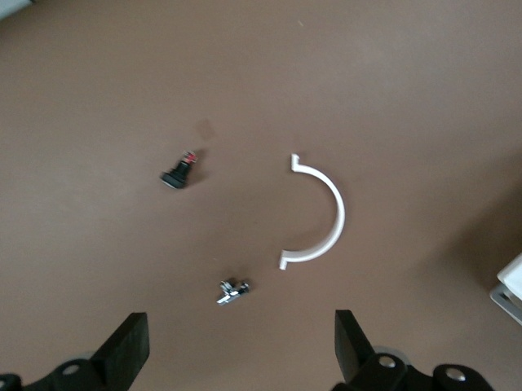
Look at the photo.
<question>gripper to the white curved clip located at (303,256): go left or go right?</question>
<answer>right</answer>
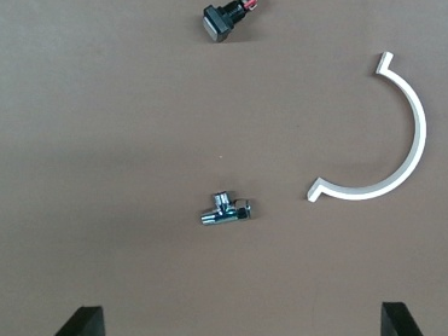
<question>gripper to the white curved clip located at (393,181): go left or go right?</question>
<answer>right</answer>
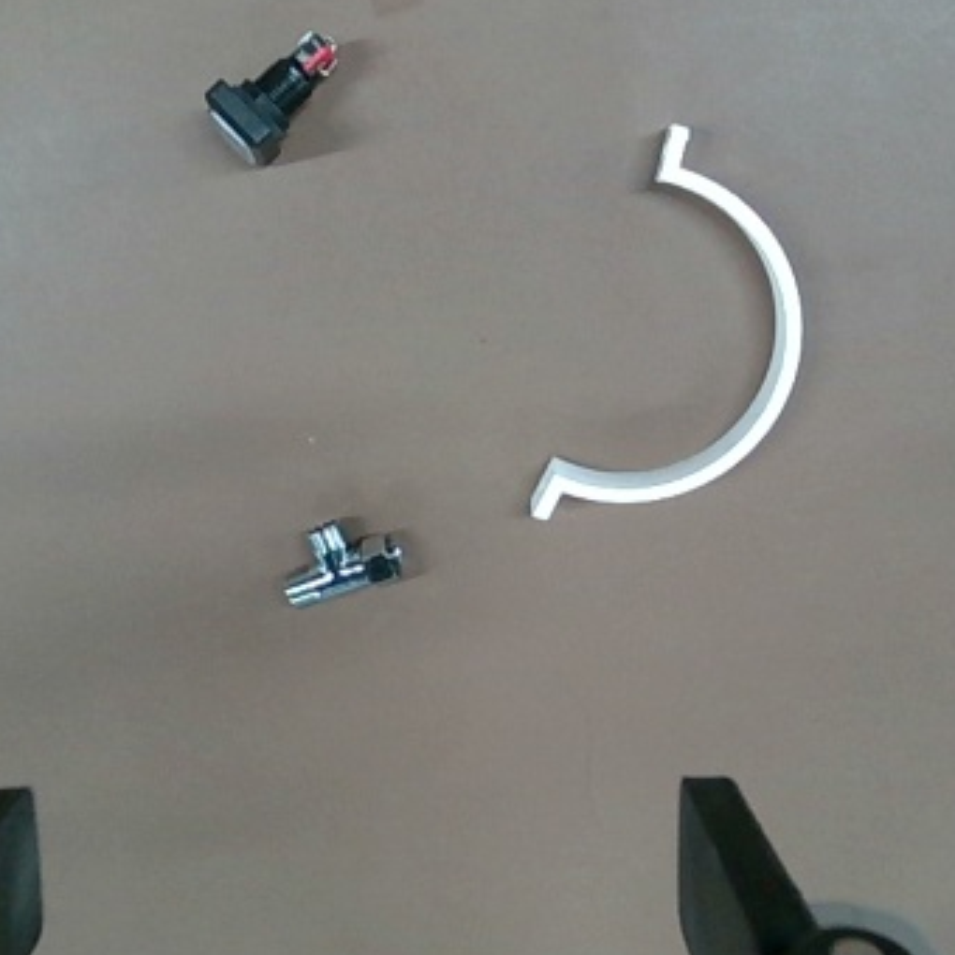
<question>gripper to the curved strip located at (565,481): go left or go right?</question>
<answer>right</answer>
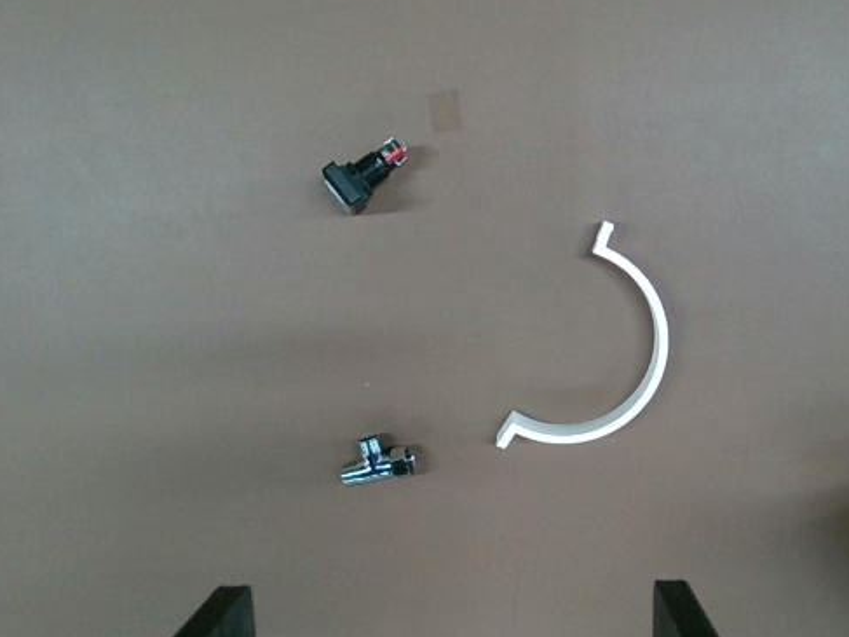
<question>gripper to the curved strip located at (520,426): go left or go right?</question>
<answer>right</answer>
